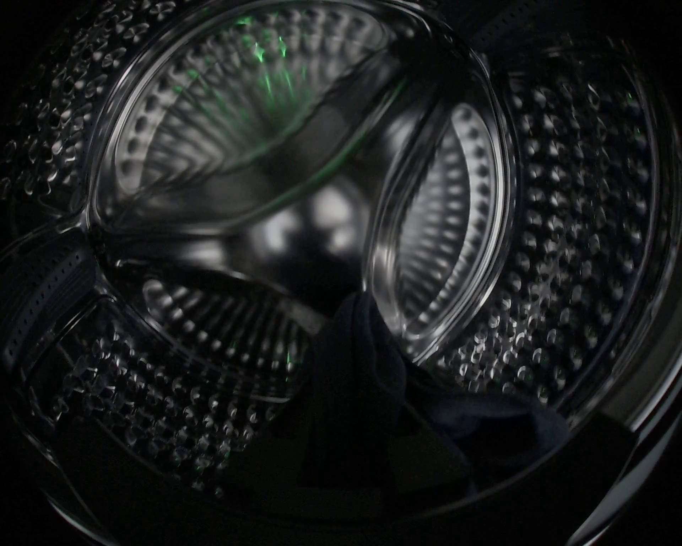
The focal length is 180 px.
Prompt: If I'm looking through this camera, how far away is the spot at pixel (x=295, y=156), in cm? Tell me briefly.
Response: Roughly 11.0 centimetres from the viewpoint.

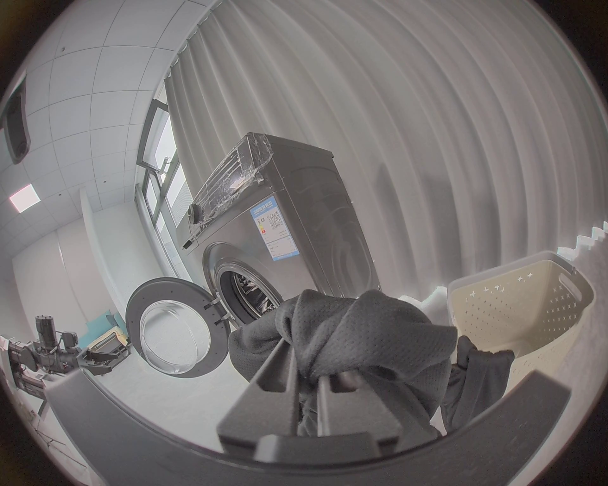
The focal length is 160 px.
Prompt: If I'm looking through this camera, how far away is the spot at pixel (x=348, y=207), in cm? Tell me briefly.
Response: Roughly 53.7 centimetres from the viewpoint.

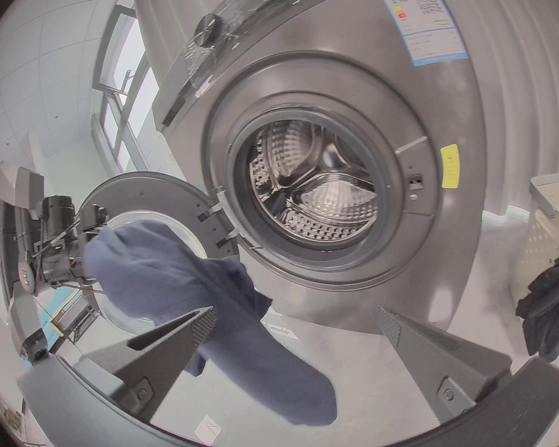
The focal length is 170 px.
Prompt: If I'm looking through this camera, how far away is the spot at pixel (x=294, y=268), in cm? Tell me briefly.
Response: Roughly 42.1 centimetres from the viewpoint.

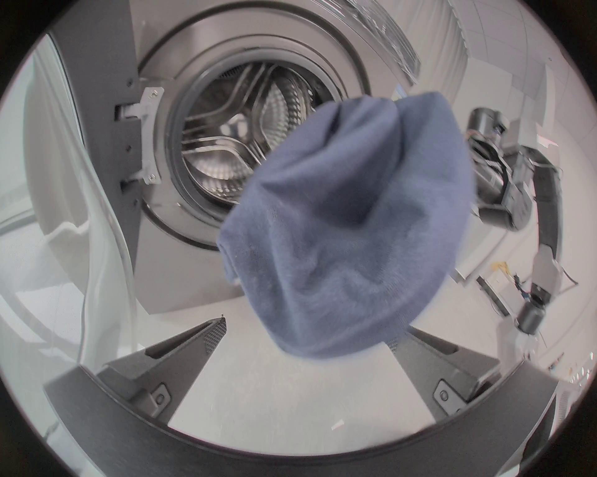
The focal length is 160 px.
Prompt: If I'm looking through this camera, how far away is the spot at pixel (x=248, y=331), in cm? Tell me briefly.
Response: Roughly 43.1 centimetres from the viewpoint.

